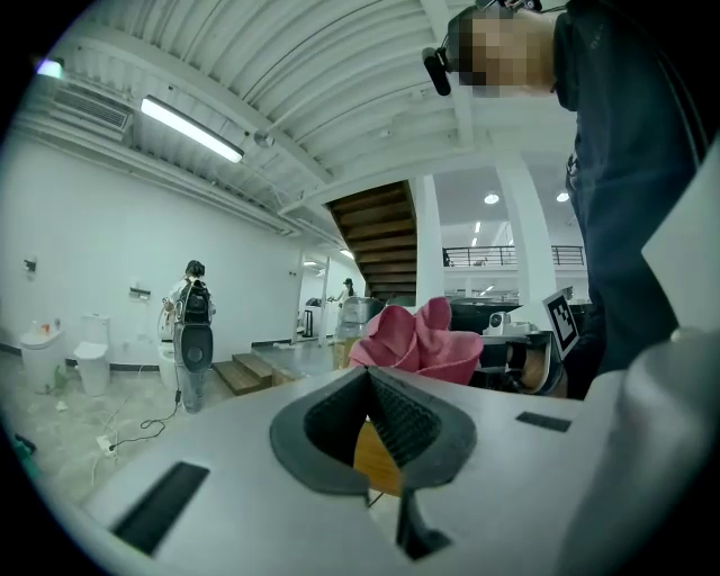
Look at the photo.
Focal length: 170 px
1. Find the depth of the spot at pixel <338, 242>. (in metres)
3.83
2. Can you tell how far the spot at pixel <285, 367> is from the camera? (in metres)
2.22
3. Compared to the spot at pixel <471, 162>, how much farther from the lens is the spot at pixel <333, 234>? (in metres)
2.28
4. depth of the spot at pixel <288, 329>
(in metres)
3.50
